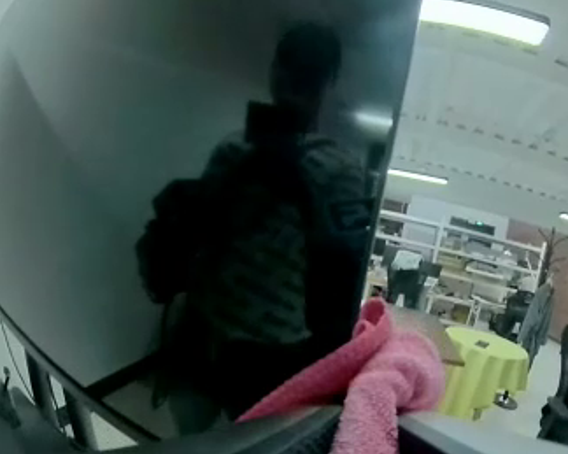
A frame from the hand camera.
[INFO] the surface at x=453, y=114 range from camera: 2.33 meters
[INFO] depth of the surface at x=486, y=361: 1.04 meters
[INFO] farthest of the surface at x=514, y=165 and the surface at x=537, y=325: the surface at x=514, y=165
